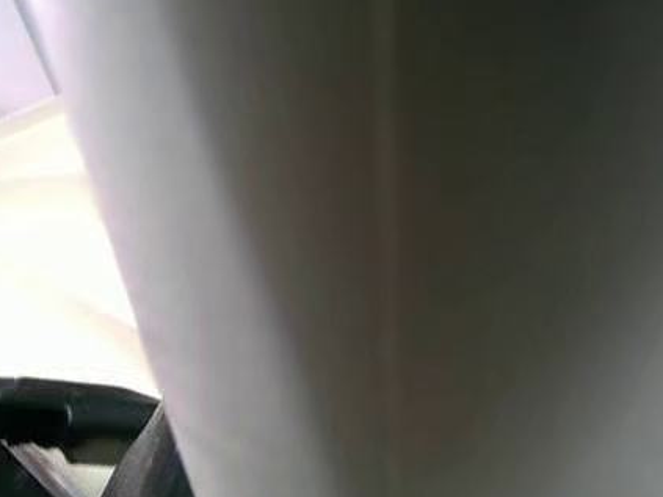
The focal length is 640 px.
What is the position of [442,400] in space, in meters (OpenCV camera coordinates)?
(0.009, 0.012, 0.049)

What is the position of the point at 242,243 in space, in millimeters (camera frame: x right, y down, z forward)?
(-6, 0, 46)

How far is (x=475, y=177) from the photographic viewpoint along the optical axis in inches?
1.61

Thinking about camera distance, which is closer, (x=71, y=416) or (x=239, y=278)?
(x=239, y=278)

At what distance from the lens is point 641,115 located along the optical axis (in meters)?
0.040

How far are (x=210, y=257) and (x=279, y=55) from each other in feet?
0.053

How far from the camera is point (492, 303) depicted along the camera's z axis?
1.77 inches

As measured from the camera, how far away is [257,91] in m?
0.041

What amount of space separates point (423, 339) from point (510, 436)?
0.012 meters

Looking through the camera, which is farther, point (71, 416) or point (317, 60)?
point (71, 416)

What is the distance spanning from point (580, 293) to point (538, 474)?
18mm

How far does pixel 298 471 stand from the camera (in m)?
0.055

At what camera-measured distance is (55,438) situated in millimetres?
162

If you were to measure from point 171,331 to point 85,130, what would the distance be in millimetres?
18

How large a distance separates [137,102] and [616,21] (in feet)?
0.104

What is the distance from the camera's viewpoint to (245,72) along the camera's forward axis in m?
0.040

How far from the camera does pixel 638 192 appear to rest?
4.2cm

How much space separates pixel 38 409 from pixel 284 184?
0.147 m

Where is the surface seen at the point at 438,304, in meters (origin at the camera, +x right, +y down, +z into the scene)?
(0.008, 0.004, 0.045)

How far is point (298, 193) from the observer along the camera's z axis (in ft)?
0.140

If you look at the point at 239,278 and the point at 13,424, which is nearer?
the point at 239,278
